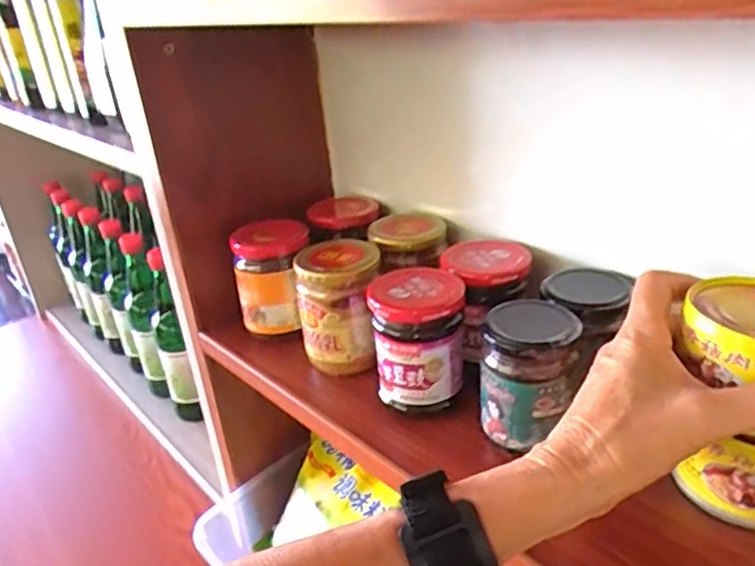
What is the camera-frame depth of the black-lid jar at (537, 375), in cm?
38.8
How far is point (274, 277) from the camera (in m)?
0.51
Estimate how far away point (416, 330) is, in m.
0.41
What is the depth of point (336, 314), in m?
0.46
